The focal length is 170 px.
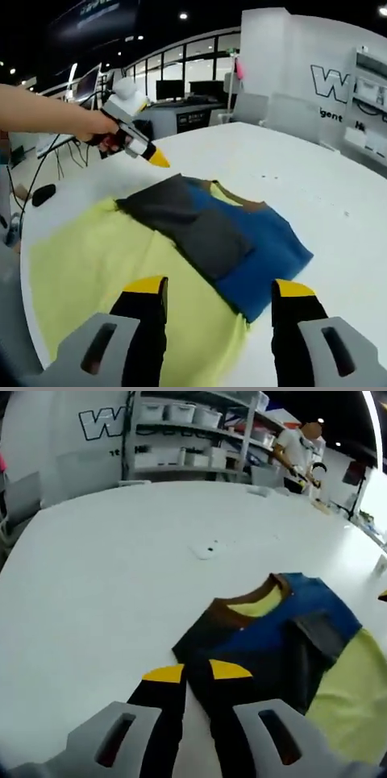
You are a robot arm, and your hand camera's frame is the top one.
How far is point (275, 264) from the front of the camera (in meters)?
0.190

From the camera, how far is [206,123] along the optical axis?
2.338 m

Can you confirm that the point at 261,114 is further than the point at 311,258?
Yes

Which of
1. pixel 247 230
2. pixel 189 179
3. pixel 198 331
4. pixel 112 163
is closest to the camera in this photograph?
pixel 198 331

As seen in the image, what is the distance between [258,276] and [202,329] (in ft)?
0.311

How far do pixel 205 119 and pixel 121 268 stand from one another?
2.396 metres

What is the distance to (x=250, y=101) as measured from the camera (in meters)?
2.043

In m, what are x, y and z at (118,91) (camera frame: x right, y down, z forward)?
(-0.134, -0.176, 0.237)

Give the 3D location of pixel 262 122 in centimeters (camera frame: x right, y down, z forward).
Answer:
(79.8, -86.7, 179.0)

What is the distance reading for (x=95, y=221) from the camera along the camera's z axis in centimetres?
28.4

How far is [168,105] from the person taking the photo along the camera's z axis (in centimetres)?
220.4

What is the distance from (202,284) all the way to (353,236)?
299mm

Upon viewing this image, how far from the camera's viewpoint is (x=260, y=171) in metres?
0.427

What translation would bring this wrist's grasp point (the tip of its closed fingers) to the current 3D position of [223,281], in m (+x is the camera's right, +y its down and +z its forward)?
(0.007, 0.044, 0.058)

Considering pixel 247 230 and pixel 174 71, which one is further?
pixel 174 71

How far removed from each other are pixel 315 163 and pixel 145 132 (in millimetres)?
2358

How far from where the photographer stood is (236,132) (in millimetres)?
775

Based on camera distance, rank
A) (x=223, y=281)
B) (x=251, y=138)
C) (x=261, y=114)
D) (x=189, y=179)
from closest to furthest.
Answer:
(x=223, y=281)
(x=189, y=179)
(x=251, y=138)
(x=261, y=114)

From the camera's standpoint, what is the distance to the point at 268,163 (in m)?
0.470

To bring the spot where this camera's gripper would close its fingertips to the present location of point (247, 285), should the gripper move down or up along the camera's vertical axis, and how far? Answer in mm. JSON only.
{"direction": "down", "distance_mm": 46}

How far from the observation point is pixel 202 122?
7.464 feet

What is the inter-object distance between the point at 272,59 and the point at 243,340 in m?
2.741

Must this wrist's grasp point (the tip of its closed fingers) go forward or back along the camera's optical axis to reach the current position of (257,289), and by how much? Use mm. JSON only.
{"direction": "forward", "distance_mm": 42}

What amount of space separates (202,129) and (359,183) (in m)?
0.746

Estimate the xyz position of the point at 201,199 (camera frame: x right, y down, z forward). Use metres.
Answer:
(0.014, 0.011, 0.316)

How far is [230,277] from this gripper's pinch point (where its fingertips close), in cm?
7.6

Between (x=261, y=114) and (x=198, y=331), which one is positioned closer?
(x=198, y=331)
